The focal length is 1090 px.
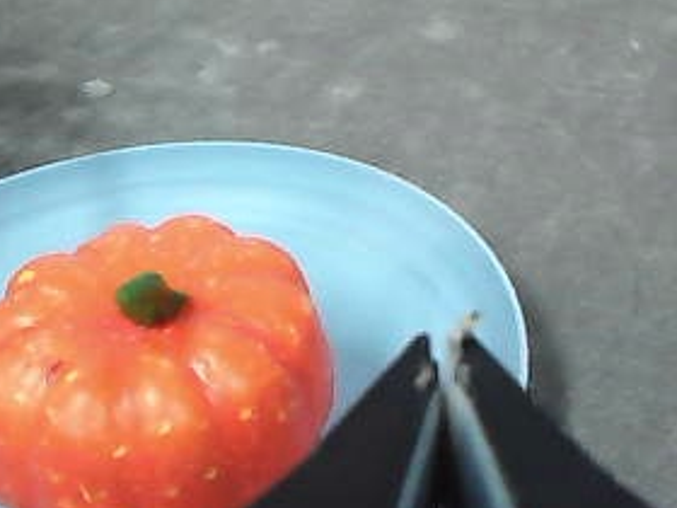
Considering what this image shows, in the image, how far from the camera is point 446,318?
0.307 m

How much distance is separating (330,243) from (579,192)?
8.8 centimetres

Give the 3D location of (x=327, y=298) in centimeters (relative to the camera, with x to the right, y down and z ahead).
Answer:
(-0.3, 1.3, 32.8)

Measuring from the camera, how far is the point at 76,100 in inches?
17.40

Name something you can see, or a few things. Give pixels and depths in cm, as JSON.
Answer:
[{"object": "pumpkin", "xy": [148, 381], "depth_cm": 23.2}]

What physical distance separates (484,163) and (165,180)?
0.110 metres

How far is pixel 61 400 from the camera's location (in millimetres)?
232

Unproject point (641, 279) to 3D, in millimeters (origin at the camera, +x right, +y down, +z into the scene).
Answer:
(92, 8, 325)

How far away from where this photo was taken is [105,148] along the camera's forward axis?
41.2 centimetres

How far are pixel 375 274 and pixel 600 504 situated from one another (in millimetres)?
240

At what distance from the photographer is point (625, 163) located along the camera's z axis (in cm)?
37.3

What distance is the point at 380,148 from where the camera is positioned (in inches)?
15.62

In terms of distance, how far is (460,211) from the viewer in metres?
0.361

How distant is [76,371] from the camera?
23.5cm

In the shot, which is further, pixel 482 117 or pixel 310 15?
pixel 310 15

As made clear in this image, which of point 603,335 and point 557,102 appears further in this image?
point 557,102

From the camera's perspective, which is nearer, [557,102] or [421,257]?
[421,257]

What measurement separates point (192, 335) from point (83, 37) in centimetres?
28.1
